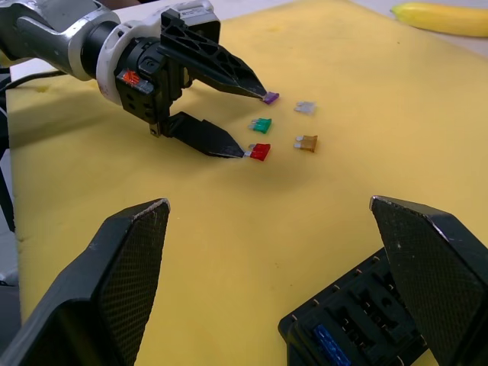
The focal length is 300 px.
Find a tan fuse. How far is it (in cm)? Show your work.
Location: (307, 142)
Edge pixels: (296, 139), (316, 144)
Apparent size = √((316 − 296)² + (144 − 139)²) = 21 px
Real size ≈ 1.8 cm
Depth = focal length × real size ÷ apparent size = 300 × 1.8 ÷ 21 = 25.7 cm
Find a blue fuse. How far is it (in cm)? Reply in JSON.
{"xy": [332, 351], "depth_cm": 13.1}
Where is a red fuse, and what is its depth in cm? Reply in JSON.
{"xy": [260, 150], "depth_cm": 25.6}
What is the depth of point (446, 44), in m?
0.395
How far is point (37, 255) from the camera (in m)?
0.198
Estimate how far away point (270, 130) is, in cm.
27.8
